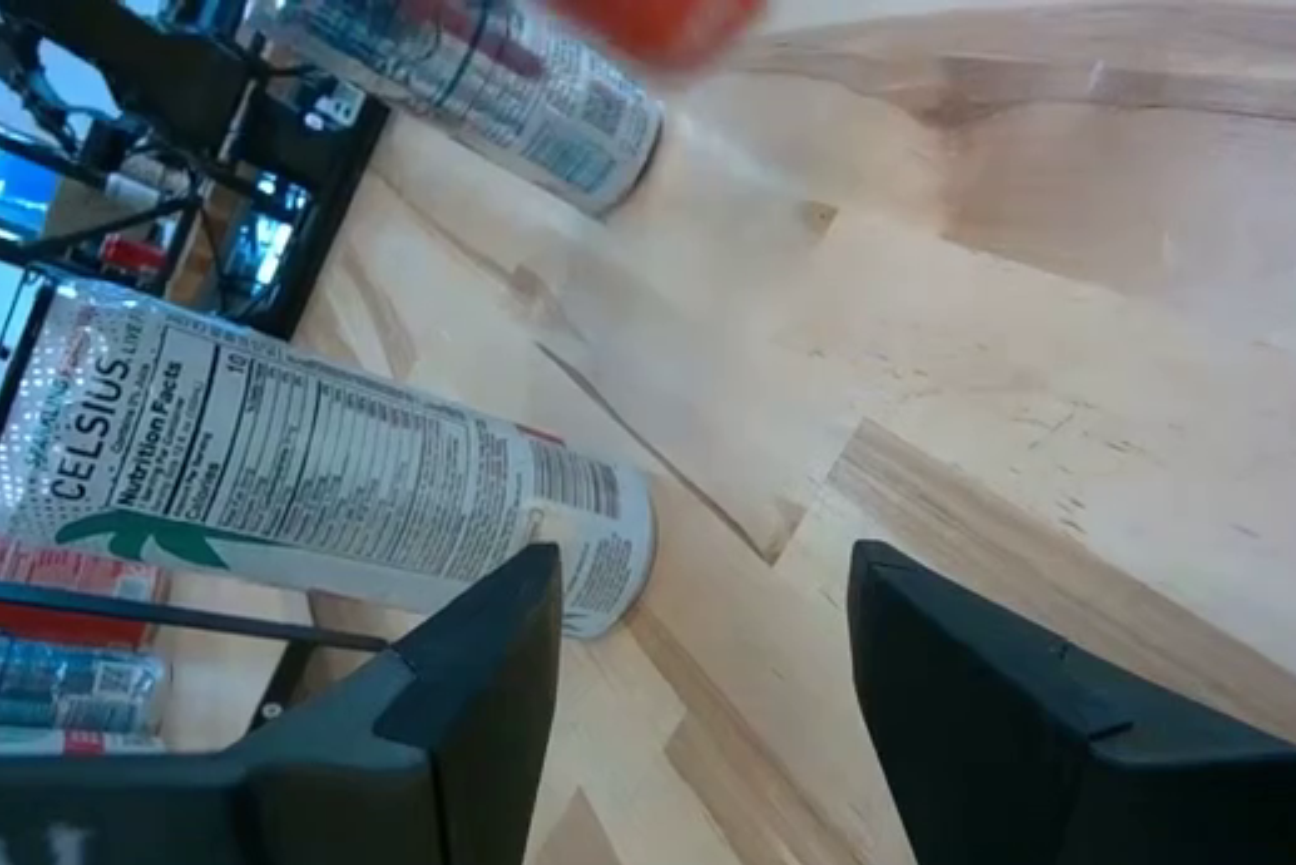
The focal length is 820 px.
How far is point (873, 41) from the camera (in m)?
0.230
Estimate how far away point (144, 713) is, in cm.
46.3
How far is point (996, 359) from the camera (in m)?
0.174
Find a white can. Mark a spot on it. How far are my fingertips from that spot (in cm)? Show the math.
Where the fingertips would meet: pixel (721, 594), depth ~ 10.9 cm
White can: pixel (191, 450), depth ~ 16.3 cm
Ahead = object depth - fingertip depth = 16.3 - 10.9 = 5.4 cm
Right of the fingertips ~ -10.1 cm
Down from the fingertips ~ -2.0 cm
Total distance = sqrt(ahead**2 + right**2 + down**2) = sqrt(5.4**2 + (-10.1)**2 + (-2.0)**2) = 11.6 cm
